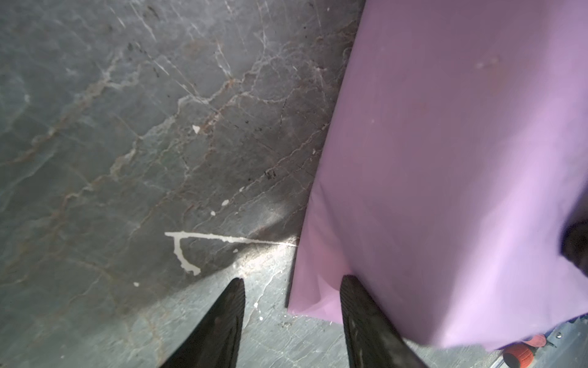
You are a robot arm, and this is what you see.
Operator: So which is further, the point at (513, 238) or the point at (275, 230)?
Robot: The farther one is the point at (275, 230).
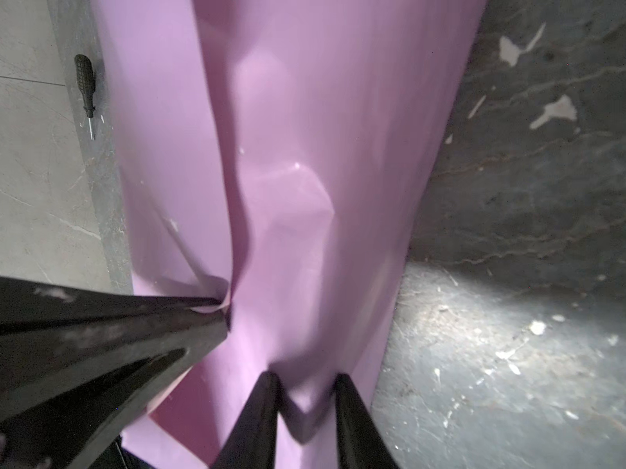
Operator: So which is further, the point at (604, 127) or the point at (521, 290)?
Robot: The farther one is the point at (521, 290).
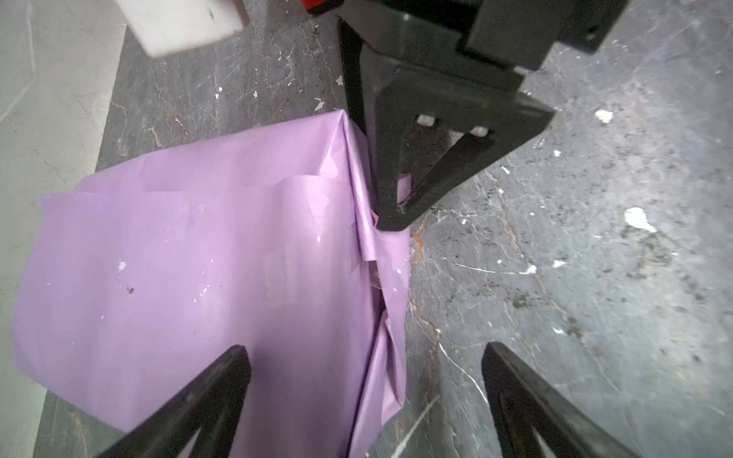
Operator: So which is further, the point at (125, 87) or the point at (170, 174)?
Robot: The farther one is the point at (125, 87).
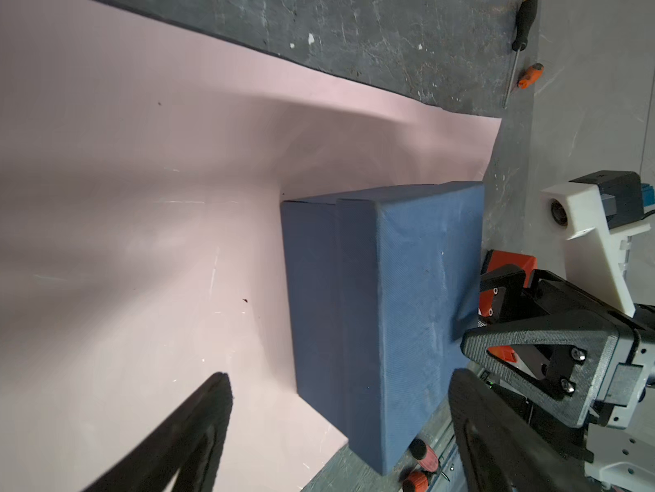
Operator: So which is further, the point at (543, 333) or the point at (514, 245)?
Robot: The farther one is the point at (514, 245).
